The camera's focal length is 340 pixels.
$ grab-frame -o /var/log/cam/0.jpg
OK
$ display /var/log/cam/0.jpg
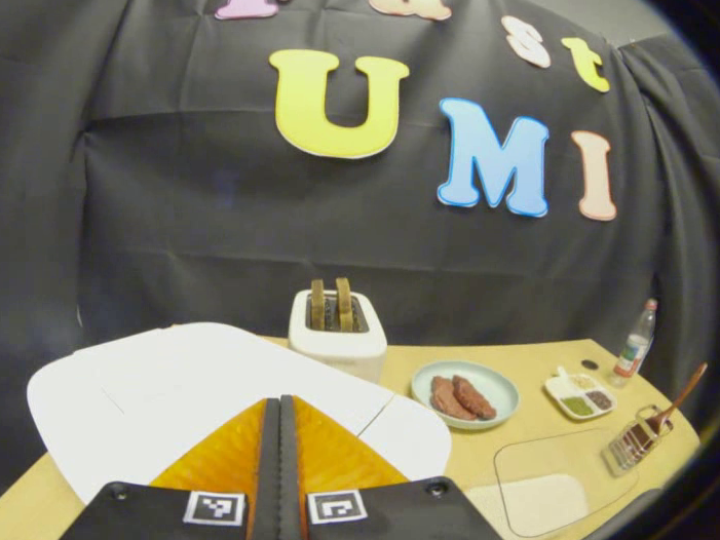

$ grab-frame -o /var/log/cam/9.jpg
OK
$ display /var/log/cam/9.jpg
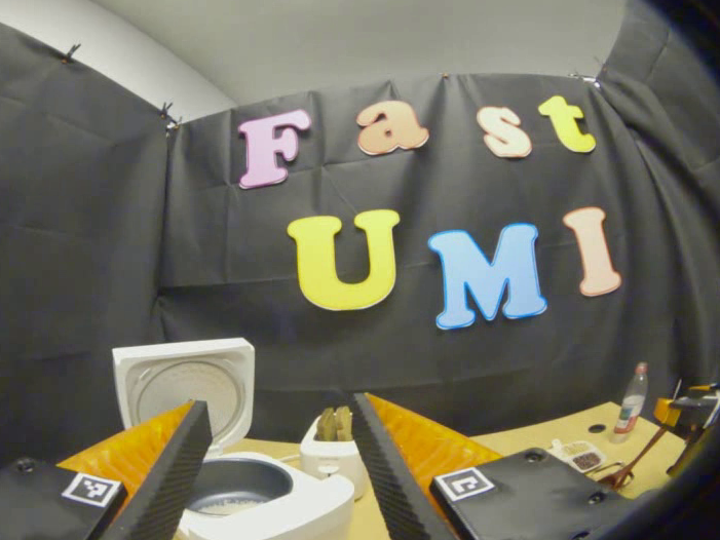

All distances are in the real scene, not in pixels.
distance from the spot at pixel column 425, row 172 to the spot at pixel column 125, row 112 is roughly 123.6 cm
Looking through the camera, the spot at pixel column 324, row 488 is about 38.0 cm away.
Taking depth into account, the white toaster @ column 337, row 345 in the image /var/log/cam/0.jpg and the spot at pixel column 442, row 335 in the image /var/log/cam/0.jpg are 49.4 cm apart.
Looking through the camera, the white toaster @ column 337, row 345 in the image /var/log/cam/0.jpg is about 43.8 cm away.
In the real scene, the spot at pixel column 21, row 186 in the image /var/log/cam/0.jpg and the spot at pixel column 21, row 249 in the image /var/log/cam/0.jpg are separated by 18.6 cm, point to point.
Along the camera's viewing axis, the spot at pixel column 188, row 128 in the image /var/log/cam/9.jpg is 125.9 cm out.
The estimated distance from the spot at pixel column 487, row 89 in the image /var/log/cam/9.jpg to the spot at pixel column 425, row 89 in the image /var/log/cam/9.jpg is 26.3 cm.
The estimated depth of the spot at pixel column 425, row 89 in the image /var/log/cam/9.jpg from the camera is 110.0 cm.
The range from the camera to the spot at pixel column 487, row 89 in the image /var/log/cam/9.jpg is 106.5 cm.
